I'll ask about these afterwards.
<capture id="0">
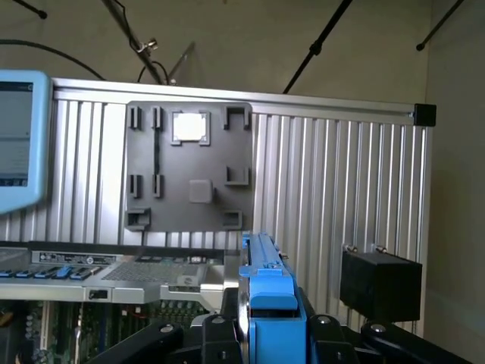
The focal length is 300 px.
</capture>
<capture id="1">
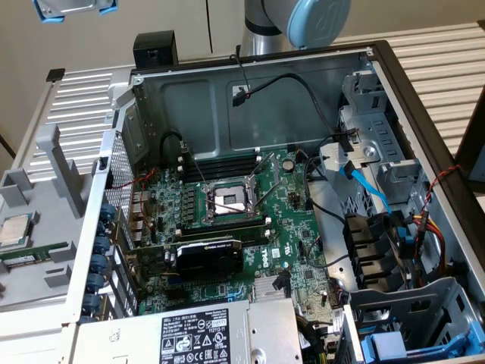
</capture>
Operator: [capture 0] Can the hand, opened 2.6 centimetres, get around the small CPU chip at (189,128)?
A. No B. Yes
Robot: A
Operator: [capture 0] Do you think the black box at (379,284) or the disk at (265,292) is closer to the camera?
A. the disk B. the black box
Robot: A
